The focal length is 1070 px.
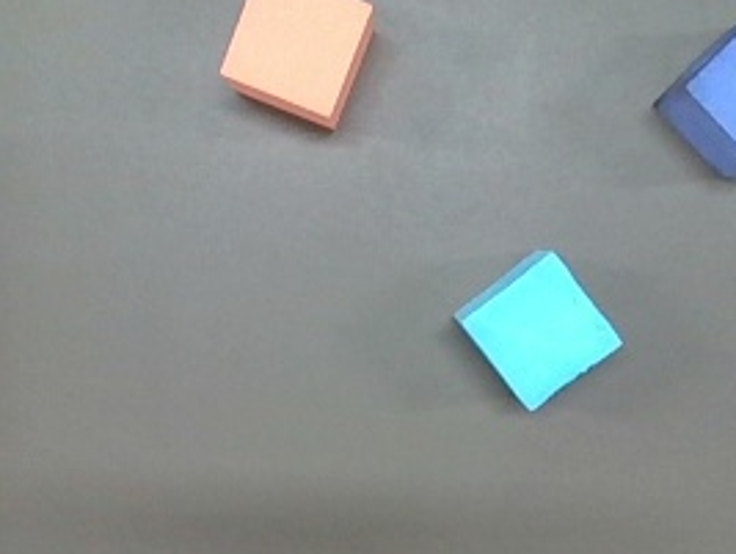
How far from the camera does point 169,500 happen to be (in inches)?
24.05

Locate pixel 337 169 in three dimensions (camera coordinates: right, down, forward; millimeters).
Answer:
(-17, -58, 608)

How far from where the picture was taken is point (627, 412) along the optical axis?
0.61 metres

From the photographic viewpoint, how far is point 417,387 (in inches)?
24.02

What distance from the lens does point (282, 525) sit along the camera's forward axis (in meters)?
0.61

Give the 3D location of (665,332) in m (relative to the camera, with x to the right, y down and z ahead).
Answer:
(0.169, 0.032, 0.610)

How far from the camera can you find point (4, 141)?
0.61 metres

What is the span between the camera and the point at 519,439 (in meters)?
0.61

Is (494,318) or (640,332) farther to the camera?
(640,332)

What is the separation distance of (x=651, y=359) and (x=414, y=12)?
23.5 centimetres

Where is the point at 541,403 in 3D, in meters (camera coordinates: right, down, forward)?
(0.090, 0.066, 0.551)

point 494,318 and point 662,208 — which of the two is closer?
point 494,318

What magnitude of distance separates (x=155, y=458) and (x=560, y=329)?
0.24 m

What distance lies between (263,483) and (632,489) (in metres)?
0.21

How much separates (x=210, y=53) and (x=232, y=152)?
5.5cm

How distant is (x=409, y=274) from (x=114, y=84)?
0.20m

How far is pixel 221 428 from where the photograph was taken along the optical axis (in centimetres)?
61.0

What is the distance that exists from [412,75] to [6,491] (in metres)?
0.33

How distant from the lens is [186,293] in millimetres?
609

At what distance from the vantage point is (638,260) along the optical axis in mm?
609
